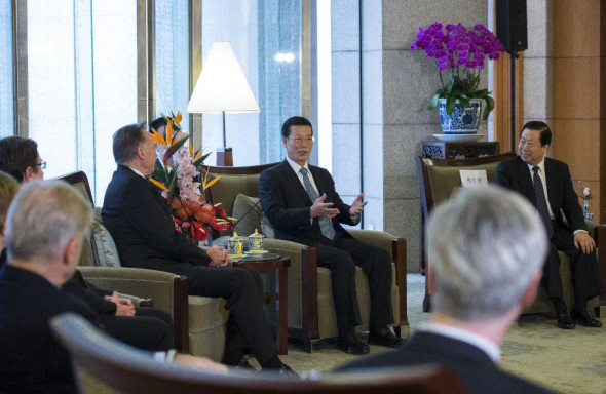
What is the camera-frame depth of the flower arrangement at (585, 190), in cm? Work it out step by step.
Edge pixels: (576, 182), (593, 198)
Physical span across the view ≈ 15.1 cm
Span in the image = √((593 − 576)² + (198 − 182)²) = 23 px
Focal length ≈ 1630 px
Depth = focal length × physical span / span in the image = 1630 × 15.1 / 23 = 1070.1 cm
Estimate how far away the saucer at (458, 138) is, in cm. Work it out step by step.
Edge pixels: (434, 137), (483, 137)
Physical span across the view ≈ 35.5 cm
Span in the image = 483 − 434 = 49 px
Depth = focal length × physical span / span in the image = 1630 × 35.5 / 49 = 1180.9 cm
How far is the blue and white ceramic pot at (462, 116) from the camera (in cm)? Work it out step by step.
Edge pixels: (438, 116), (482, 116)
Physical span across the view ≈ 31.4 cm
Span in the image = 482 − 438 = 44 px
Depth = focal length × physical span / span in the image = 1630 × 31.4 / 44 = 1163.2 cm
